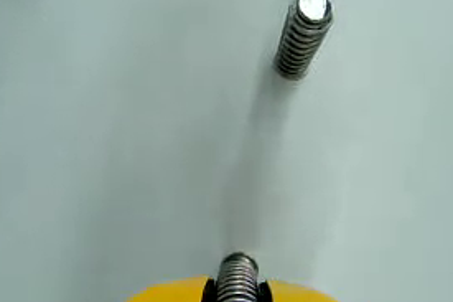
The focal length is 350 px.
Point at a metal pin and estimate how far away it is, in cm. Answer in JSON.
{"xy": [308, 18], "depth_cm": 10.8}
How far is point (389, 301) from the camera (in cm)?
14.2
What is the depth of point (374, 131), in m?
0.16
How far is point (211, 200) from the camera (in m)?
0.15
